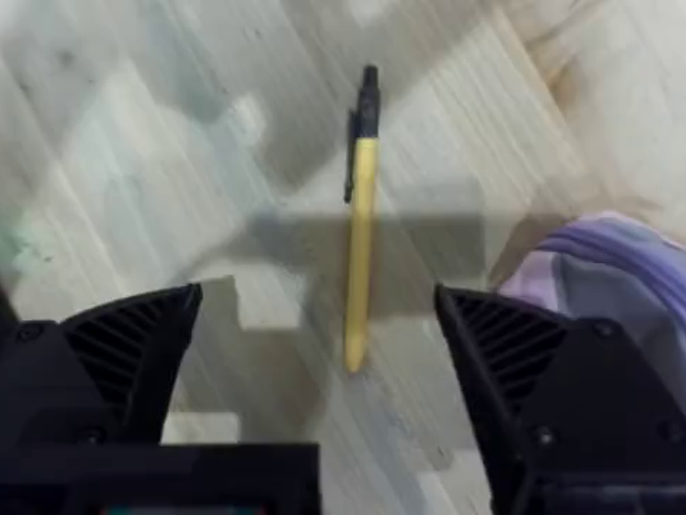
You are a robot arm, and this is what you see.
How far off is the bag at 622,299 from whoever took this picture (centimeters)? It's roughly 19.7 centimeters from the lens.
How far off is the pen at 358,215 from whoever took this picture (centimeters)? It's roughly 25.2 centimeters from the lens.
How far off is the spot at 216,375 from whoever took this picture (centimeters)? It's roughly 26.3 centimeters from the lens.
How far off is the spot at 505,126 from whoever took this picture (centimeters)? It's roughly 25.7 centimeters from the lens.
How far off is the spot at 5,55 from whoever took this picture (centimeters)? It's roughly 25.6 centimeters from the lens.
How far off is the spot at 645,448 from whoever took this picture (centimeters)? It's roughly 10.7 centimeters from the lens.
